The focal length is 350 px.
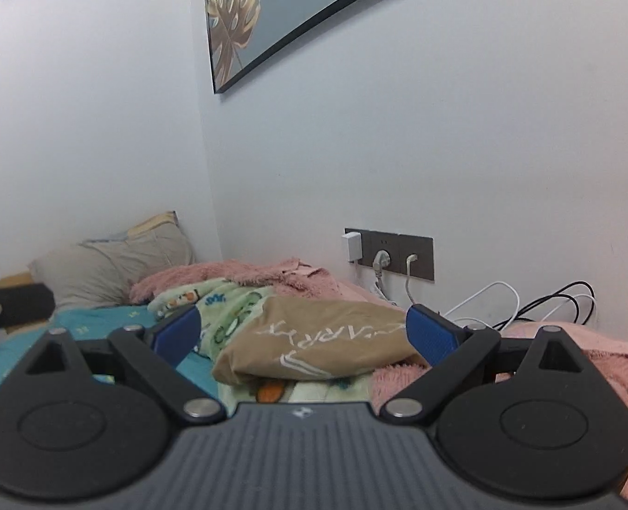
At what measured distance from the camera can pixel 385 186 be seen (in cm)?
67.5

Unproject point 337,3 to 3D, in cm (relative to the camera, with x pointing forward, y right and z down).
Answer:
(59.3, 5.4, -53.5)

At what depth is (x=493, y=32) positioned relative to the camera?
38.9 cm

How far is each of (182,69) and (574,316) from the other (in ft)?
5.55

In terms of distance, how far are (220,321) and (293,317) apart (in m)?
0.26

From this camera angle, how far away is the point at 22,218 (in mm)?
1058

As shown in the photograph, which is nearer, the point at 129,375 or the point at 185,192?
the point at 129,375

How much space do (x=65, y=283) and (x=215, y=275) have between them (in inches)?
24.30

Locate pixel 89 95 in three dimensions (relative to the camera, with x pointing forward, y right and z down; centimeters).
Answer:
(114.9, -98.0, -67.7)

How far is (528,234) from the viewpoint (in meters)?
0.45

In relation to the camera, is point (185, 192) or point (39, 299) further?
point (185, 192)

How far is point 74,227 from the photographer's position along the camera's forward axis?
1204 millimetres

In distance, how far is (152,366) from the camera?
71mm

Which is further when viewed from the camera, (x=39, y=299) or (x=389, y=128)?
(x=39, y=299)

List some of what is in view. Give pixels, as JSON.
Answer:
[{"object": "looped cables", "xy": [530, 305]}]

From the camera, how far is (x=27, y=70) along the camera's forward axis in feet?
3.10

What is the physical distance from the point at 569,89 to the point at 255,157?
0.94 metres

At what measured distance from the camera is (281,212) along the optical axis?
1.04 meters
